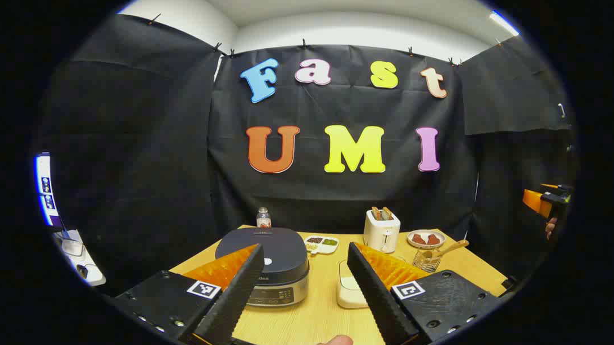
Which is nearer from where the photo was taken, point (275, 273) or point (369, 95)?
point (275, 273)

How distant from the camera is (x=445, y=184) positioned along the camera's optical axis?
893mm

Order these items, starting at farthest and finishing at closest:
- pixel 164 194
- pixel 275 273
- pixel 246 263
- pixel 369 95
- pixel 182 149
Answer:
pixel 369 95 → pixel 182 149 → pixel 164 194 → pixel 275 273 → pixel 246 263

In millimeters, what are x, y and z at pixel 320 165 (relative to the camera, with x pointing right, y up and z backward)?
(72, 42, -980)

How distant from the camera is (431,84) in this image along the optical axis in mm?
866

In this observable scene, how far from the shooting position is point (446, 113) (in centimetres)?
84.8

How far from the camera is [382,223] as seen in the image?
623 mm

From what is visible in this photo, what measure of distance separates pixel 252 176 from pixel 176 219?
536mm

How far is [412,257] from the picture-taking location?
0.55 m

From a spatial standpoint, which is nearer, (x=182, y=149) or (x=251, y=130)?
(x=182, y=149)

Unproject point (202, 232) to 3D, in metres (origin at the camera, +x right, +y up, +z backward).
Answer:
(-0.641, -0.417, -0.909)

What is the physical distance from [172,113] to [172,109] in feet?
0.09

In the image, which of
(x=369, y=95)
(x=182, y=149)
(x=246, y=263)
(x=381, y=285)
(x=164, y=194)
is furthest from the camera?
(x=369, y=95)

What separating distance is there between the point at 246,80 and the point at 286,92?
0.31 meters

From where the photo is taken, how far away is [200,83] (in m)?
0.84

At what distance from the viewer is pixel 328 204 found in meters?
0.97

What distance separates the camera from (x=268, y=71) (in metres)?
0.97

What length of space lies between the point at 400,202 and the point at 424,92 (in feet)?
2.71

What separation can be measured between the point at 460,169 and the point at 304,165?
1.02m

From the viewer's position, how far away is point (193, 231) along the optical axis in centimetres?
85.6

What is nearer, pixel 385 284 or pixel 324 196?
pixel 385 284

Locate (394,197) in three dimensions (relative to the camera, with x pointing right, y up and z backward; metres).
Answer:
(0.500, -0.168, -0.934)

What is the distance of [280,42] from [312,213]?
1363mm
